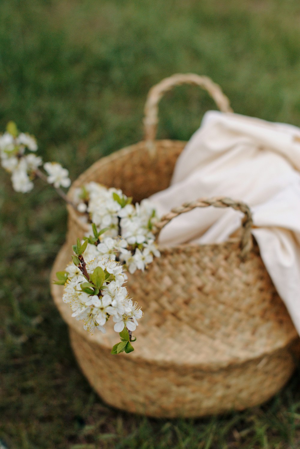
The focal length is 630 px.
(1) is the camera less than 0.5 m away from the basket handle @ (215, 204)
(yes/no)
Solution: no
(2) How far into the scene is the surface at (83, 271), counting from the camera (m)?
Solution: 0.625 m
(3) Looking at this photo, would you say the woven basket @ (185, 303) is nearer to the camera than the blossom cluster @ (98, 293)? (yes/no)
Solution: no
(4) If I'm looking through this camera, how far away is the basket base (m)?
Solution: 0.852 m
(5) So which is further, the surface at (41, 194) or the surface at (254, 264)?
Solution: the surface at (41, 194)
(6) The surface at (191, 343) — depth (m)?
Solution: 0.837 m
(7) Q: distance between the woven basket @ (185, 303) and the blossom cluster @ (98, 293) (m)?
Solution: 0.250 m
